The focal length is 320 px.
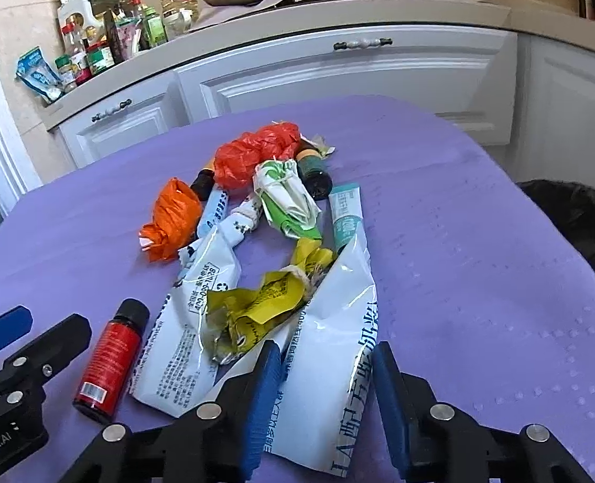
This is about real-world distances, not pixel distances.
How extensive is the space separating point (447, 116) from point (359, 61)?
246 mm

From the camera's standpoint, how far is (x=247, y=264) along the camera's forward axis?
0.193m

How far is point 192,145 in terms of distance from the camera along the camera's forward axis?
1.330ft

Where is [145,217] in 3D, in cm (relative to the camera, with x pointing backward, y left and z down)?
(-27.8, 14.1, -2.5)

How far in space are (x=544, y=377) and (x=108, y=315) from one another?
24.6 centimetres

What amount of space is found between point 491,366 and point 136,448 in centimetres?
13.2

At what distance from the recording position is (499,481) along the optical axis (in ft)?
0.237

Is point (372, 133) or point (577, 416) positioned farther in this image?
point (372, 133)

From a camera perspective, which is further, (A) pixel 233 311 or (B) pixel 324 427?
(A) pixel 233 311

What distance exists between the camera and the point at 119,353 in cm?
14.0

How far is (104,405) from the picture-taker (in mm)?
116

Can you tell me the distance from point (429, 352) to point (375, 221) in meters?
0.098

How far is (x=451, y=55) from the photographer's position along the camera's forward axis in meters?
0.568

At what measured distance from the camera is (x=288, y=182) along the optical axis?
217 millimetres

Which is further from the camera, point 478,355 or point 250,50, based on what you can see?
point 250,50

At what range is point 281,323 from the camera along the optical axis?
13.7cm

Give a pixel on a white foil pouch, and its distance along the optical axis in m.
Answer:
[332,353], 0.116 m

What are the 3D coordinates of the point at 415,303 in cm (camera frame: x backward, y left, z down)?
(-14.4, -5.6, 2.9)
